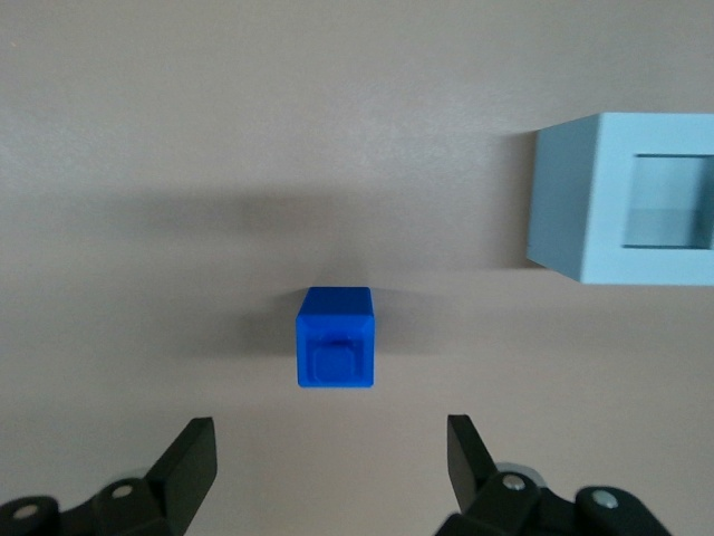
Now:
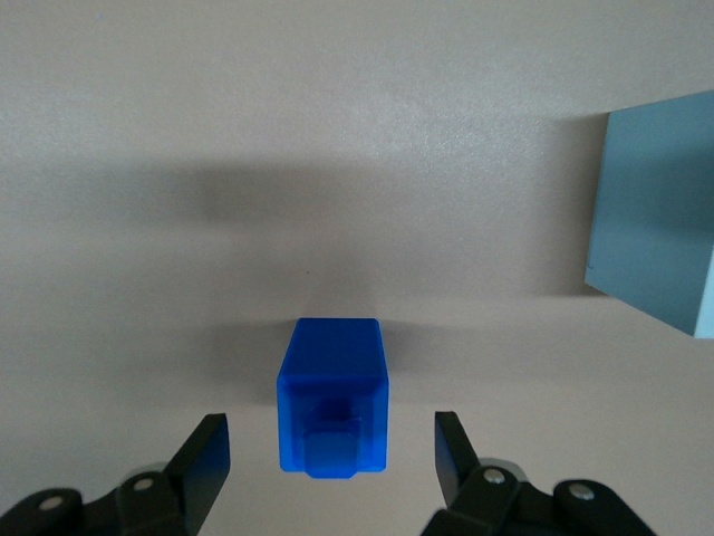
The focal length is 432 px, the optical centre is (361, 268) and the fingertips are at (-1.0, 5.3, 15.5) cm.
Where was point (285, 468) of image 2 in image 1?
[301, 384]
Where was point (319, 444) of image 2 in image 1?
[326, 358]
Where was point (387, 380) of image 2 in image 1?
[374, 318]
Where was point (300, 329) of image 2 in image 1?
[311, 293]
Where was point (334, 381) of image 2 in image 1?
[336, 318]
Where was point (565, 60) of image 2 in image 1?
[503, 92]
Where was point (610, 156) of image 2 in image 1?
[539, 163]
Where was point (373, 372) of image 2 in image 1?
[363, 313]
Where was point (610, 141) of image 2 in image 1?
[539, 151]
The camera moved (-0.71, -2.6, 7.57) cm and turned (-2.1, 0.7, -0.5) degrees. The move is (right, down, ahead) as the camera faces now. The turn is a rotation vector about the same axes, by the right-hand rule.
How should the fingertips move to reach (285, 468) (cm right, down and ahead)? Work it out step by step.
Match in image 1: (301, 384)
Lens distortion: small
With the camera's turn undone = (301, 384) rotated by (2.1, -0.7, 0.5) degrees = (295, 367)
Disparity in y = 367 - 468 = -101 px
Pixels from centre = 367 - 268 = 99 px
Depth = (focal length * move down - pixels from centre * move ahead) / disparity = (432 * (-2.6) - 99 * 7.57) / (-101) = (-1123.2 - 749.43) / (-101) = -1872.63 / (-101) = 18.5 cm
Right of the camera = (x - centre x) * depth / focal length = (285 - 361) * 18.5 / 432 = -3.3 cm
Down from the camera = (y - centre y) * depth / focal length = (468 - 268) * 18.5 / 432 = 8.6 cm
Offset = (right, down, depth) - fingertips = (-3.3, 8.6, 18.5) - (-1.0, 5.3, 15.5) = (-2.3, 3.3, 3.0) cm
Would the fingertips close on that exact spot? no
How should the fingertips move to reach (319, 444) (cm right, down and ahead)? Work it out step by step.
Match in image 1: (326, 358)
Lens distortion: small
With the camera's turn undone = (326, 358) rotated by (2.1, -0.7, 0.5) degrees = (320, 341)
Disparity in y = 341 - 444 = -103 px
Pixels from centre = 341 - 268 = 73 px
Depth = (focal length * move down - pixels from centre * move ahead) / disparity = (432 * (-2.6) - 73 * 7.57) / (-103) = (-1123.2 - 552.61) / (-103) = -1675.81 / (-103) = 16.3 cm
Right of the camera = (x - centre x) * depth / focal length = (319 - 361) * 16.3 / 432 = -1.6 cm
Down from the camera = (y - centre y) * depth / focal length = (444 - 268) * 16.3 / 432 = 6.6 cm
Offset = (right, down, depth) - fingertips = (-1.6, 6.6, 16.3) - (-1.0, 5.3, 15.5) = (-0.6, 1.3, 0.8) cm
Would the fingertips close on that exact spot? maybe
